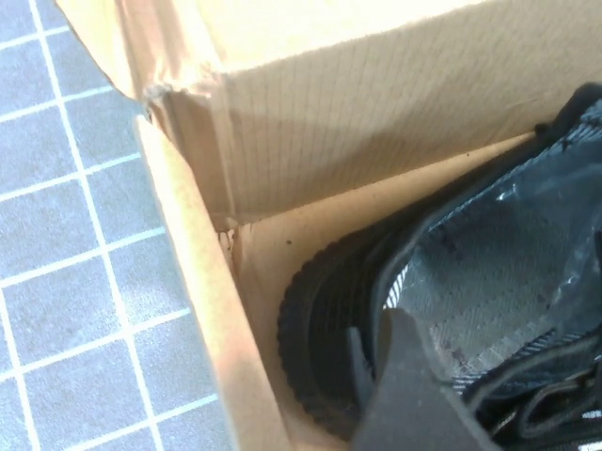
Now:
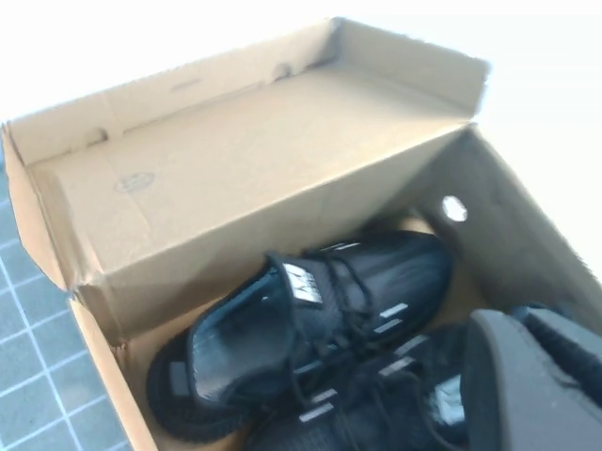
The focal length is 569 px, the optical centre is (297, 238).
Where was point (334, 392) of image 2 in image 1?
out of view
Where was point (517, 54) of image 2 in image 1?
out of view
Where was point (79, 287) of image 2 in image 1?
[164, 96]
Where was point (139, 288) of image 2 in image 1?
[285, 127]
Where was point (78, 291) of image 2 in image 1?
[161, 104]
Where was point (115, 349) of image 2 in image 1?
[218, 235]
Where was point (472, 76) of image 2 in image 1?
out of view
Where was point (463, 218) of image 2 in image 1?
out of view
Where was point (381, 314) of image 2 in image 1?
out of view
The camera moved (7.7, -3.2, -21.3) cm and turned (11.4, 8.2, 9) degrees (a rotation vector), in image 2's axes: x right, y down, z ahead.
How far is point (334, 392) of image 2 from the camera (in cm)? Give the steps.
Match in image 1: out of view, so can't triangulate
Depth ≈ 42.0 cm
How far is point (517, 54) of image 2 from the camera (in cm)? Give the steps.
Match in image 1: out of view, so can't triangulate
Depth ≈ 68.4 cm
